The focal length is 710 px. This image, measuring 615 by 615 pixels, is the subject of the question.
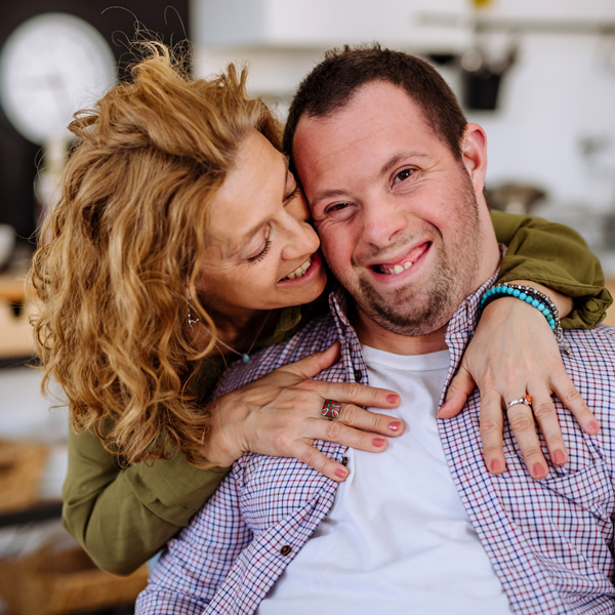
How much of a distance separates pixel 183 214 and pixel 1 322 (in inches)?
69.9

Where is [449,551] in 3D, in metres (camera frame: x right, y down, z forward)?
(0.22, 0.38, 1.11)

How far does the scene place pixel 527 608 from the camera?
3.47 feet

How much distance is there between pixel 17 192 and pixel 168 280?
8.19 feet

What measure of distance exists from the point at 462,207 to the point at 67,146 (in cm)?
257

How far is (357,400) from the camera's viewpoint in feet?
4.07

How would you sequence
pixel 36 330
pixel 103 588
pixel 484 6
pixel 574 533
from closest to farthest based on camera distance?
pixel 574 533 → pixel 36 330 → pixel 103 588 → pixel 484 6

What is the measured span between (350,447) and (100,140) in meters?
0.67

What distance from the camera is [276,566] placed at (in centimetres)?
122

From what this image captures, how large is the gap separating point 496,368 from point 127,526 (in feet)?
2.42

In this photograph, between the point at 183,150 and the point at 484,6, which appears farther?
the point at 484,6

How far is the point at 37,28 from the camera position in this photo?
326 cm

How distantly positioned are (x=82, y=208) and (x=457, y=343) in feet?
2.20

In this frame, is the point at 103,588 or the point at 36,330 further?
the point at 103,588

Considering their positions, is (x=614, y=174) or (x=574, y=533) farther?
(x=614, y=174)

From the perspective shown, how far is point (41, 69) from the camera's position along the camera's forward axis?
331cm

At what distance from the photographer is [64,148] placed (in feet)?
10.7

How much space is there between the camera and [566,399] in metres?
1.08

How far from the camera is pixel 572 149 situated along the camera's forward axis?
3846 mm

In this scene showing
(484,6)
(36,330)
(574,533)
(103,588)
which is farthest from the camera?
(484,6)

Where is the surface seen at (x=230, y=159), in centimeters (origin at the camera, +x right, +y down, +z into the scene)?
(-13, -24, 115)

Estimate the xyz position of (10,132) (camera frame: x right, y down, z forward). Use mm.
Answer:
(-1376, -810, 3301)

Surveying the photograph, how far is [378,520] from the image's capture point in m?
1.18
